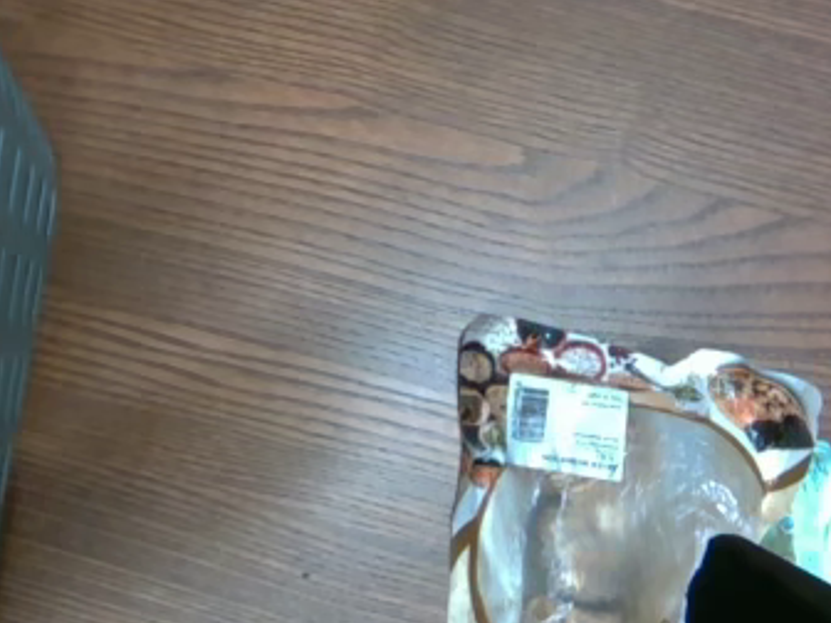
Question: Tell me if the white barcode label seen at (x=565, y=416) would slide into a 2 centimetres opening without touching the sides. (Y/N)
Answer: N

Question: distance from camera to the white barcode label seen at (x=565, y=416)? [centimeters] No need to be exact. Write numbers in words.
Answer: Thirty-four centimetres

